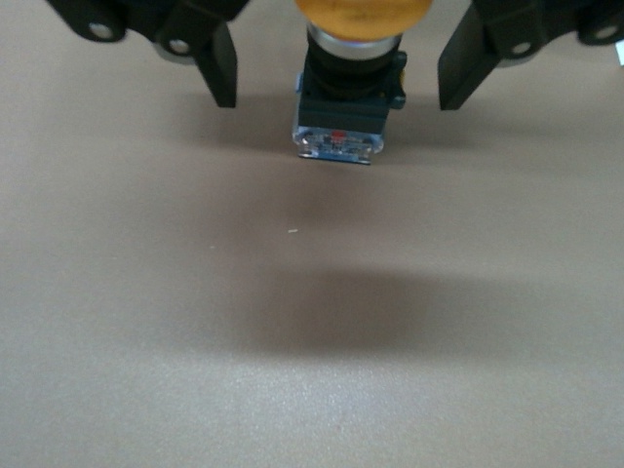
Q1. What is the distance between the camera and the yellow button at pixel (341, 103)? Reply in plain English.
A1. 0.131 m.

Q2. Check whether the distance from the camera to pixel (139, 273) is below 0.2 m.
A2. yes

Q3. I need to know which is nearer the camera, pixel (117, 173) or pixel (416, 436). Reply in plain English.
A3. Pixel (416, 436), it seems.

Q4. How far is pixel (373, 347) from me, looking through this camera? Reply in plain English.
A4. That's 0.143 m.

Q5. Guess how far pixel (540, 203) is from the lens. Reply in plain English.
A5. It's 0.161 m away.

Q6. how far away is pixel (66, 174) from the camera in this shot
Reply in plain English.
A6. The depth is 0.164 m.

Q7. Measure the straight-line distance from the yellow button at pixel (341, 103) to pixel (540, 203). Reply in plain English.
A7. About 0.099 m apart.

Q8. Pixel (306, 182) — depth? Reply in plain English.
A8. Its depth is about 0.164 m.

